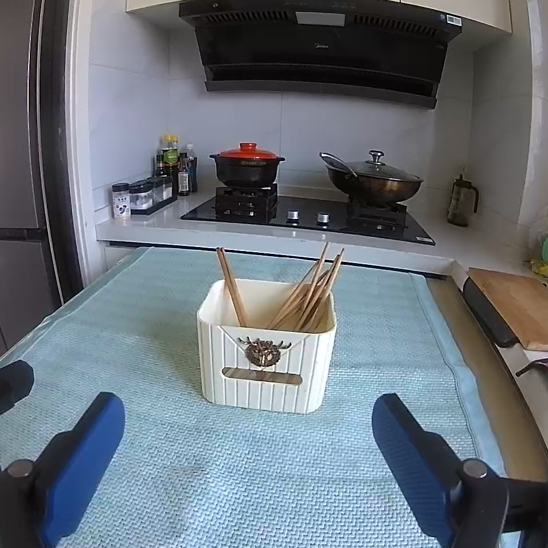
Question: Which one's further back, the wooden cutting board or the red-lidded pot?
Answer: The red-lidded pot.

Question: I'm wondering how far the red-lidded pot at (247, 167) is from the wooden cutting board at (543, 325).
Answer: Approx. 93.6 centimetres.

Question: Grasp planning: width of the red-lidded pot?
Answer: Approx. 20.5 centimetres.

